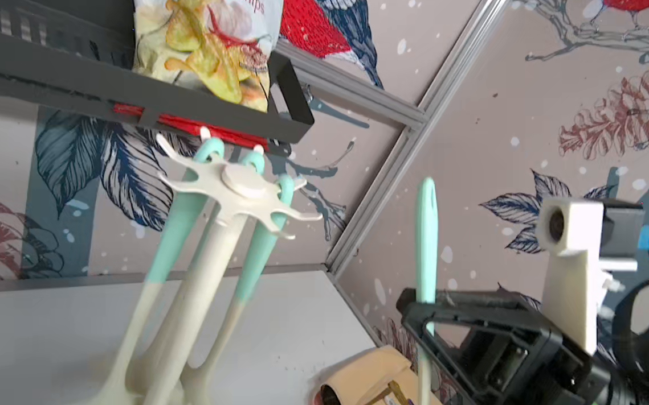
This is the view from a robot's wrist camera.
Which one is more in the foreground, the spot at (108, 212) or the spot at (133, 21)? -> the spot at (133, 21)
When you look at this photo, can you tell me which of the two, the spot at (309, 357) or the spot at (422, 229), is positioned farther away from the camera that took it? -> the spot at (309, 357)
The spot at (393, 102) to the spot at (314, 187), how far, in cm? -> 24.4 centimeters
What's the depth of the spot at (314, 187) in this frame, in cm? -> 88.2 centimeters
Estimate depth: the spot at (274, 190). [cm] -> 24.9 centimeters
